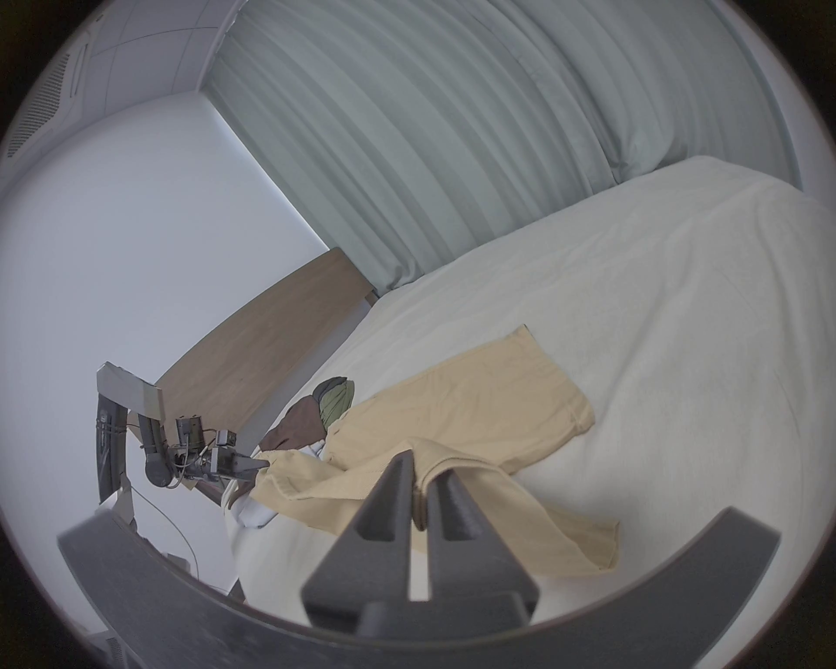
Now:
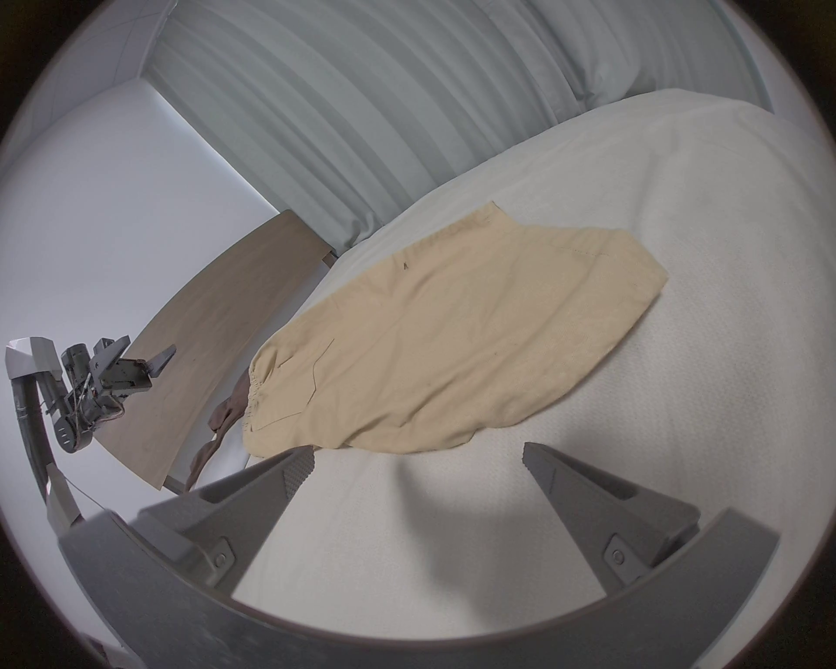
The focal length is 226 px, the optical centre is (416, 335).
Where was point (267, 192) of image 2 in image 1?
[318, 228]
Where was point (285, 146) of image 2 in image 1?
[340, 190]
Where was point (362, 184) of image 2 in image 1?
[408, 235]
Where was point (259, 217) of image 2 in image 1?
[309, 252]
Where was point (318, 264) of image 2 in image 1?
[360, 301]
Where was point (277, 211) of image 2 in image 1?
[327, 247]
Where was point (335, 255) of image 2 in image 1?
[376, 294]
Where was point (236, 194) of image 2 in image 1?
[290, 227]
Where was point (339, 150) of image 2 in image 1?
[389, 201]
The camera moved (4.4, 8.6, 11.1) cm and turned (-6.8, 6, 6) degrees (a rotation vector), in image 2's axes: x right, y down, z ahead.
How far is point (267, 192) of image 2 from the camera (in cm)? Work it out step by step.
In image 1: (318, 228)
Lens distortion: too large to triangulate
Depth ≈ 105.6 cm
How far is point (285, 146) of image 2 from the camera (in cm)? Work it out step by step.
In image 1: (340, 190)
Lens distortion: too large to triangulate
Depth ≈ 87.9 cm
